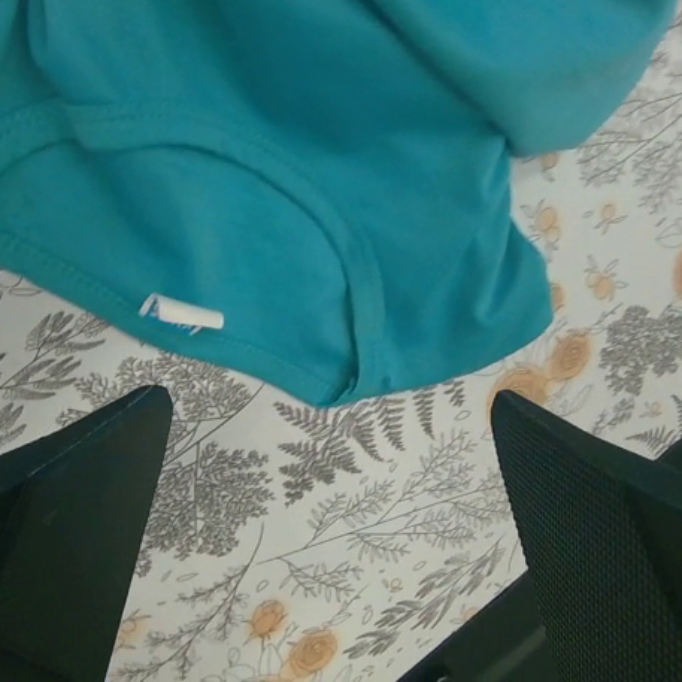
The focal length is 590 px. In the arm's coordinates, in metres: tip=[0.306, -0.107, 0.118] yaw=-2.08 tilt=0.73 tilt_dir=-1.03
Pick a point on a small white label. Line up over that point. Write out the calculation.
Small white label: pixel (181, 315)
Where the gripper would land: (229, 316)
Offset right in the picture ≈ -0.021 m
Offset up in the picture ≈ 0.004 m
Picture right, in the arm's axes = (cos(yaw), sin(yaw)) = (cos(-2.08), sin(-2.08)) = (-0.487, -0.873)
Picture up, in the arm's axes = (-sin(yaw), cos(yaw)) = (0.873, -0.487)
Move = offset right × picture right + offset up × picture up = -0.021 × (-0.487, -0.873) + 0.004 × (0.873, -0.487) = (0.014, 0.016) m
Target = tip + move = (0.306, -0.107) + (0.014, 0.016) = (0.320, -0.091) m
Distance to move = √(0.014² + 0.016²) = 0.021 m
Lined up before the move (within 0.02 m)? 0.021 ≥ 0.02, so no
